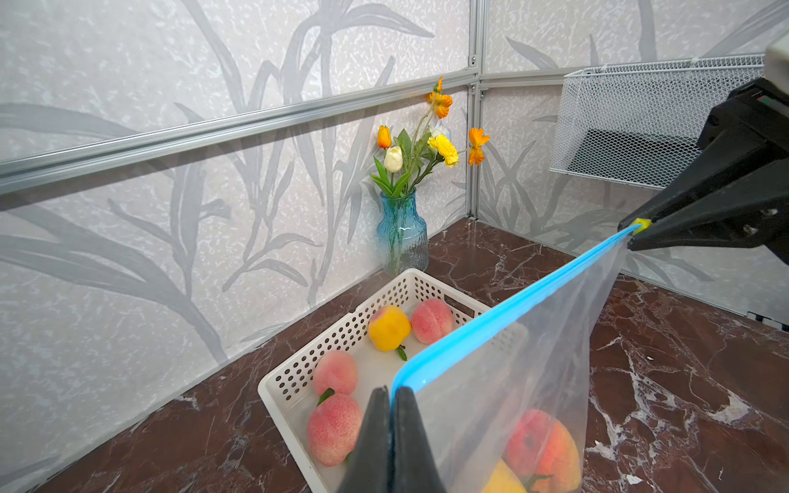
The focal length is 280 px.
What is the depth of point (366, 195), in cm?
69.0
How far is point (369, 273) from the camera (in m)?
0.724
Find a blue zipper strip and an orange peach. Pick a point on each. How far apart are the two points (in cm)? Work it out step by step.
Blue zipper strip: at (442, 355), depth ≈ 9.5 cm
Orange peach: at (335, 375), depth ≈ 42.4 cm
Offset in the image plane ≈ 18.5 cm
Depth offset = 42.4 - 9.5 = 32.9 cm
Straight-line distance = sqrt(offset in the image plane^2 + depth offset^2) = sqrt(18.5^2 + 32.9^2) = 37.7 cm
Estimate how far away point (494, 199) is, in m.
0.905
